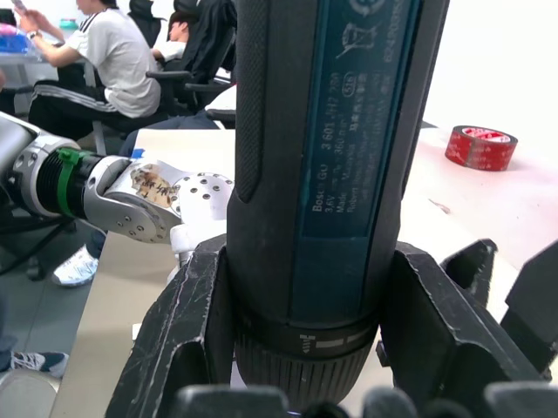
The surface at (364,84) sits 0.056 m from the camera.
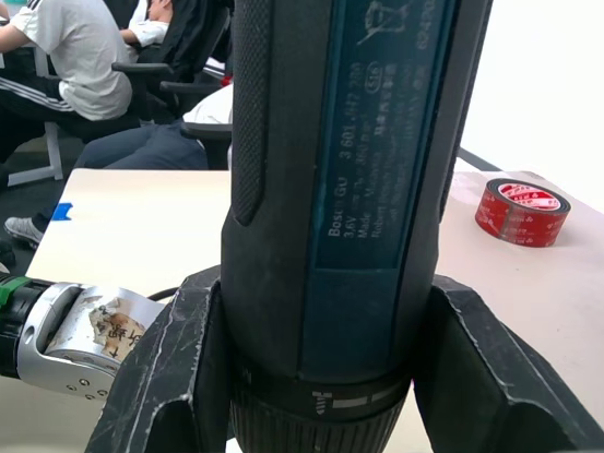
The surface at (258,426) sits 0.079 m from the camera.
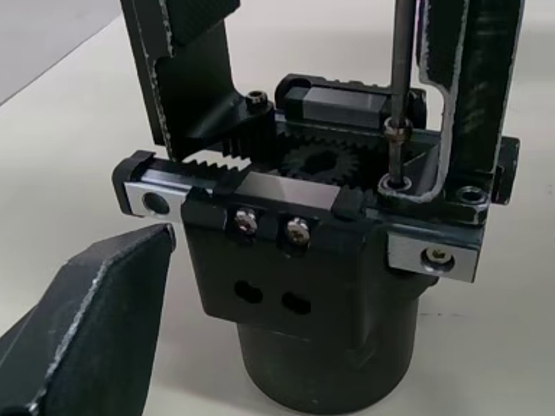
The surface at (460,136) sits 0.093 m from the camera.
